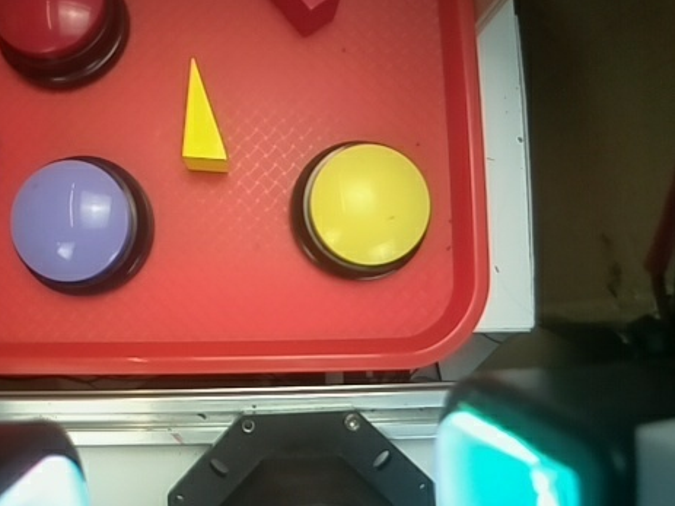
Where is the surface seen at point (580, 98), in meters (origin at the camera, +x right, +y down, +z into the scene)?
(0.162, -0.103, 0.339)

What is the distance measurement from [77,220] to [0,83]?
0.123 m

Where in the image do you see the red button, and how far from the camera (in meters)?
(57, 15), 0.265 meters

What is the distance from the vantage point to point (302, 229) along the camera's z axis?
0.979 feet

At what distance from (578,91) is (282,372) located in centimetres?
27.0

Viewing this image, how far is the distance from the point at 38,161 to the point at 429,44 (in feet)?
0.896

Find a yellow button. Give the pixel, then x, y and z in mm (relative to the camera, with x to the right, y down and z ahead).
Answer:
[363,209], at (16, -26, 288)

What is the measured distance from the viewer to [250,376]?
0.295 metres

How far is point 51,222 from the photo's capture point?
255mm

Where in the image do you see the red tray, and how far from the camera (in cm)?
[260, 340], 29.8 cm

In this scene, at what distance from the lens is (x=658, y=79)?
0.947 feet

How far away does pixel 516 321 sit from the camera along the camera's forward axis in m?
0.341

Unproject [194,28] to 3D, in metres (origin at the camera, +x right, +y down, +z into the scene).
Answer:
(-0.094, -0.151, 0.315)

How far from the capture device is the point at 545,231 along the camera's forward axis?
13.73 inches

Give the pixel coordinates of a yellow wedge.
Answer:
[203,121]

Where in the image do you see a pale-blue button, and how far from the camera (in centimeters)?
[79,223], 25.8 centimeters

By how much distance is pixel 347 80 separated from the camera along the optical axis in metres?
0.330

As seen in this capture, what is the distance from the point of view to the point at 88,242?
259mm

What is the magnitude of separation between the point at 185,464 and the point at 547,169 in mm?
308
